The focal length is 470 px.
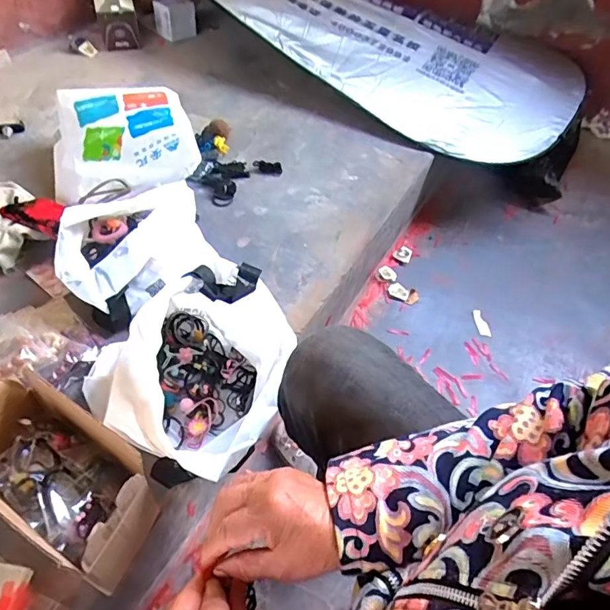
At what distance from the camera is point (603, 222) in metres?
1.435

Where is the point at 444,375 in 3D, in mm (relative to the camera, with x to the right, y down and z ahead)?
(306, 155, 1028)

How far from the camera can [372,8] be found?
1.601 meters

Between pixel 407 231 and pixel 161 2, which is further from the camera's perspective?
pixel 161 2

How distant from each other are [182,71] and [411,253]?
872 mm

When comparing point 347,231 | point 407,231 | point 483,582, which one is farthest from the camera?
point 407,231

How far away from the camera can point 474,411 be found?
993 millimetres

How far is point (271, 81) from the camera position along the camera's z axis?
142.9 centimetres

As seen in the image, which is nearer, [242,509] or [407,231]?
[242,509]

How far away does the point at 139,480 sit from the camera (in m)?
0.503

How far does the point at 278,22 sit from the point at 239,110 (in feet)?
1.179

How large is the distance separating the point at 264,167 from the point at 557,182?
3.039ft

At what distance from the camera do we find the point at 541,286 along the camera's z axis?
123.6cm

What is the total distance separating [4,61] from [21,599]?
145.5cm

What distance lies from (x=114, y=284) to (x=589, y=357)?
1.045 m

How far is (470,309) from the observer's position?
3.823ft

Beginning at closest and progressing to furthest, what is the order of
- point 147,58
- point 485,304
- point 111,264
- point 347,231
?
point 111,264
point 347,231
point 485,304
point 147,58

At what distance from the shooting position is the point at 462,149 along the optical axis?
1279 mm

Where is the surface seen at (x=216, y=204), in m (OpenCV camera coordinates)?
(-0.196, -0.222, 1.030)

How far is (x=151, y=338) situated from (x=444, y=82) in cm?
124.9

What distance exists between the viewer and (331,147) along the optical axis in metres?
1.262

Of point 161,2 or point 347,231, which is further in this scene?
point 161,2

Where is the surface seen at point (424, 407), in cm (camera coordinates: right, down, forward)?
(11.3, 9.7, 44.2)
